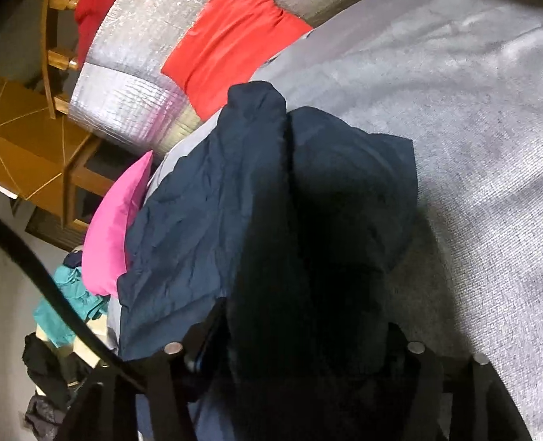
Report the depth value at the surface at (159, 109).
From where the picture was taken, the surface at (159, 109) is about 78.1 centimetres away.
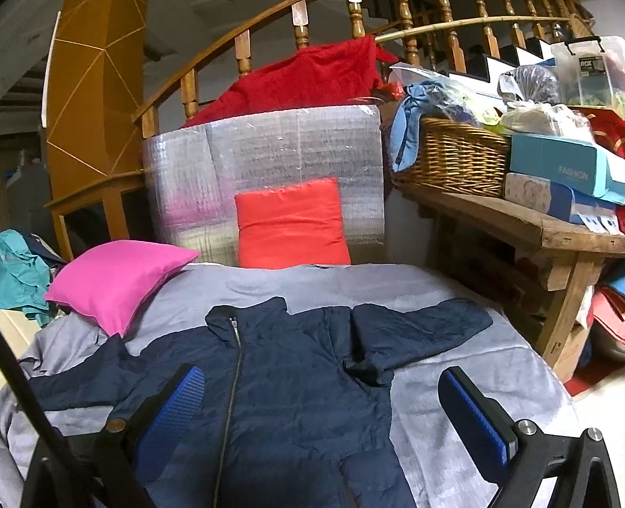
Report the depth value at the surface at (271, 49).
From where the picture was taken, the surface at (271, 49) is about 285.6 centimetres away.
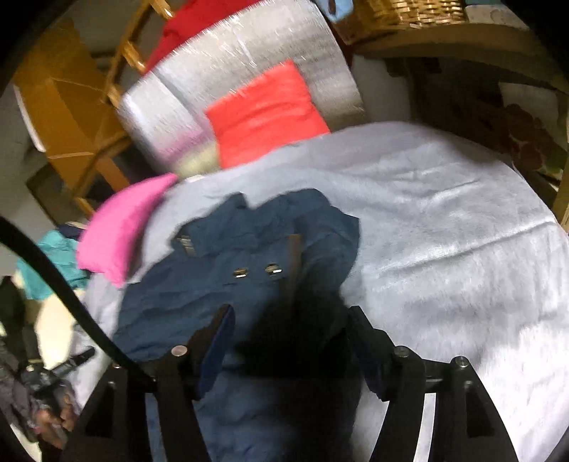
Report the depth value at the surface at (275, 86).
From where the picture was taken, the surface at (275, 86) is about 61.2 centimetres away.
